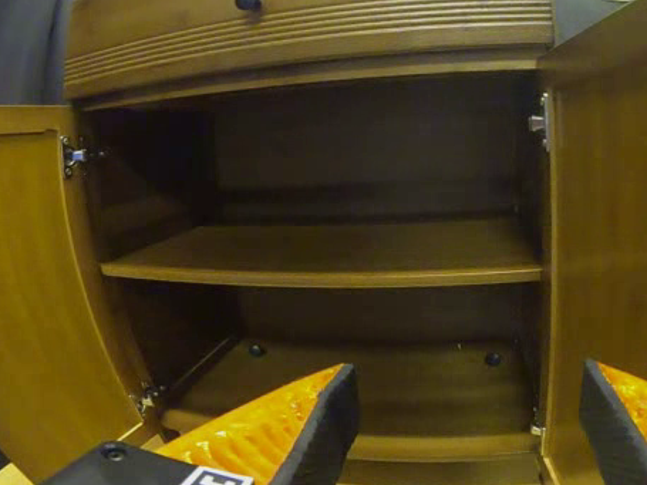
Not the pixel distance, the real one: how far is the spot at (84, 152) from the brown wooden shoe cabinet at pixel (323, 13)? Answer in inches. Use a full sentence.
=> Going straight from the spot at (84, 152) to the brown wooden shoe cabinet at pixel (323, 13) covers 13.9 inches.
For this image, is the brown wooden shoe cabinet at pixel (323, 13) less than 8 inches away from the camera? Write 1 for yes and 0 for no.
=> 0
Measured from the camera, is the spot at (437, 329) farther than the spot at (108, 377)? Write 1 for yes and 0 for no.
=> 1
Tell me if the spot at (371, 191) is beyond 10 inches from the camera. Write 1 for yes and 0 for no.
=> 1
Estimate how far the spot at (108, 377) lies from the spot at (279, 305) in the physical scene. Answer in inches. Use a full sentence.
=> Between the spot at (279, 305) and the spot at (108, 377), the distance is 15.9 inches.
Which is further off, the spot at (279, 305) or the spot at (84, 152)? Use a full sentence.
=> Comparing the spot at (279, 305) with the spot at (84, 152), the object at greater depth is the spot at (279, 305).
Of the spot at (393, 209) and the spot at (376, 252), which one is farther from the camera? Use a full sentence.
=> Of the two, the spot at (376, 252) and the spot at (393, 209), the farther is the spot at (393, 209).
Estimate how far the spot at (376, 252) lies from the spot at (393, 209) in the physical scene. Answer in inches. Use a full sentence.
=> Going straight from the spot at (393, 209) to the spot at (376, 252) covers 9.4 inches.
